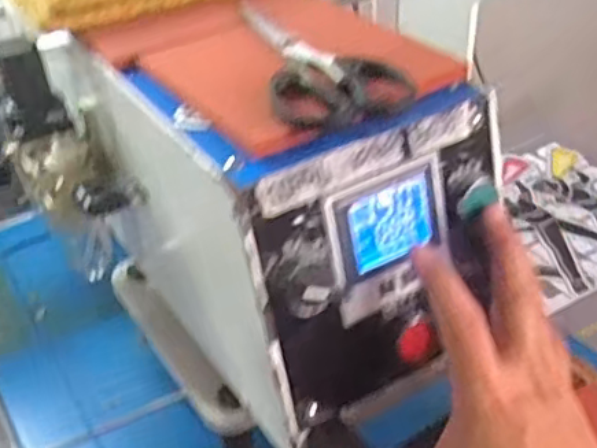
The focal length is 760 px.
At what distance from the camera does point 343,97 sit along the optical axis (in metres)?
0.370

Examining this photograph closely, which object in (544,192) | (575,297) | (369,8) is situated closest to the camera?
(575,297)

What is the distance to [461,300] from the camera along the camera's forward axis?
1.200ft

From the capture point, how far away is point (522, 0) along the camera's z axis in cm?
176.4

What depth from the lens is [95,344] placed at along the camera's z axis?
0.623 meters

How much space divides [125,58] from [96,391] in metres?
0.269

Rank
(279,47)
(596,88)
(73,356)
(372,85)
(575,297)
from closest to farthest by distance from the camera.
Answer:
(372,85), (279,47), (73,356), (575,297), (596,88)

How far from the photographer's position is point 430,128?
0.389 m

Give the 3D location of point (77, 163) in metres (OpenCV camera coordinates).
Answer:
(-0.137, -0.038, 0.474)

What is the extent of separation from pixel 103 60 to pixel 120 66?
0.013m

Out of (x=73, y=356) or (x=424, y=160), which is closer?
(x=424, y=160)

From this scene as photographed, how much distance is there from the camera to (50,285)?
0.683 meters

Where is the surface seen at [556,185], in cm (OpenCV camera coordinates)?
(33.3, -4.9, 99.7)

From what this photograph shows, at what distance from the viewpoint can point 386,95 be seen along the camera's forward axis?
14.61 inches

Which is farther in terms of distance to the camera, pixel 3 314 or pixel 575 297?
pixel 575 297

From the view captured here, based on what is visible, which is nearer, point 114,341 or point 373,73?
point 373,73

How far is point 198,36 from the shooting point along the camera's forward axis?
0.463 meters

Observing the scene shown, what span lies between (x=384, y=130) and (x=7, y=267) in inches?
18.28

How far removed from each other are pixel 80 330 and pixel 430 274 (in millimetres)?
372

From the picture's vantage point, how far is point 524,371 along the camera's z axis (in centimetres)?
36.7

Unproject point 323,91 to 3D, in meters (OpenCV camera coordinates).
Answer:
(0.012, -0.065, 0.375)

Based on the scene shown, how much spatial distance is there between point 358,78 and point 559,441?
198 millimetres

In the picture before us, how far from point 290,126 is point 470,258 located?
123mm
